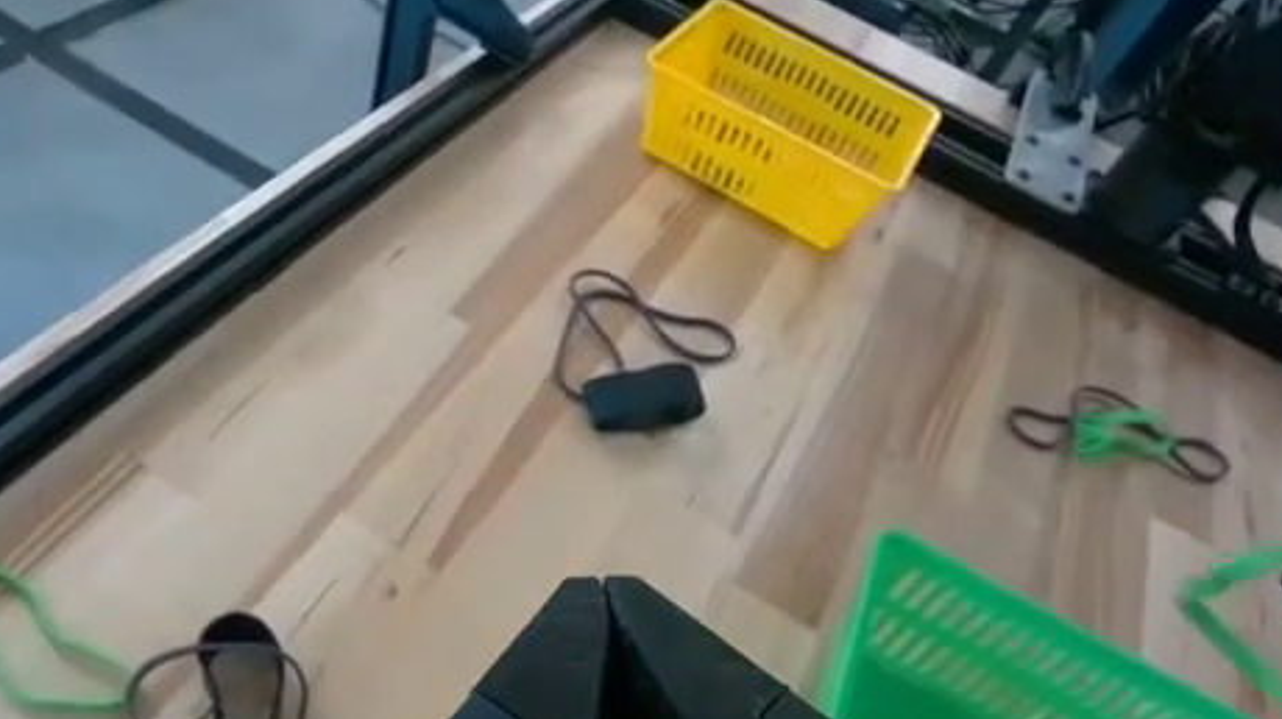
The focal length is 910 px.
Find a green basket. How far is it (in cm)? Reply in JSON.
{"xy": [976, 684], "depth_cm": 33.7}
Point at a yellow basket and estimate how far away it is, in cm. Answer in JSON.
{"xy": [773, 84], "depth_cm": 56.3}
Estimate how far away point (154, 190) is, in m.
1.680
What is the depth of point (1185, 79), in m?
0.497
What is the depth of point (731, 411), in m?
0.417
